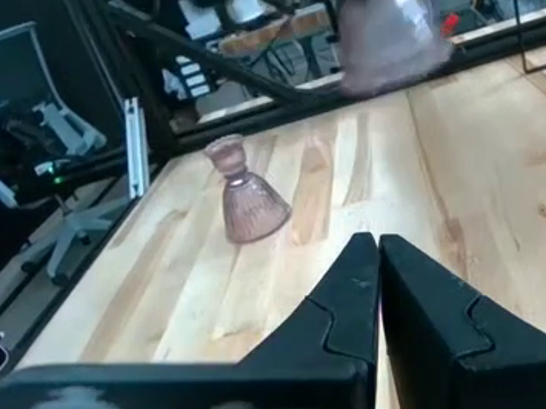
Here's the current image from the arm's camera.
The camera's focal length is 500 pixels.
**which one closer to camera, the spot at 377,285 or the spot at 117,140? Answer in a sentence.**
Of the spot at 377,285 and the spot at 117,140, the camera is closer to the spot at 377,285.

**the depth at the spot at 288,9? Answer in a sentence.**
The distance between the lens and the spot at 288,9 is 1.683 m.

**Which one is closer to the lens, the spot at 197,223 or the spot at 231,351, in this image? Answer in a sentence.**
For the spot at 197,223 versus the spot at 231,351, closer to the camera is the spot at 231,351.

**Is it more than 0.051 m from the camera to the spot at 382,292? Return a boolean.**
True

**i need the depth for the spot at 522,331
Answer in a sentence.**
From the lens, the spot at 522,331 is about 0.063 m away.

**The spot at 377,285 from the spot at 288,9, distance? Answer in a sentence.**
Measured point to point, the spot at 377,285 and the spot at 288,9 are 1.741 m apart.

